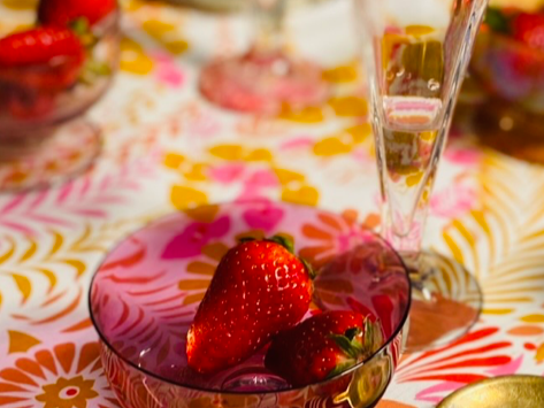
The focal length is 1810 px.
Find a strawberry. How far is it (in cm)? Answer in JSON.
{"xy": [247, 303], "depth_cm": 59.7}
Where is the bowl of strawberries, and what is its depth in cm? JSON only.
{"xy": [253, 329], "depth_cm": 59.9}
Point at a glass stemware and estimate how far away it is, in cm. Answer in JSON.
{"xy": [419, 46], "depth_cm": 64.9}
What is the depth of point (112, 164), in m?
0.763
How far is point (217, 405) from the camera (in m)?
0.569
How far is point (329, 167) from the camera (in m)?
0.774
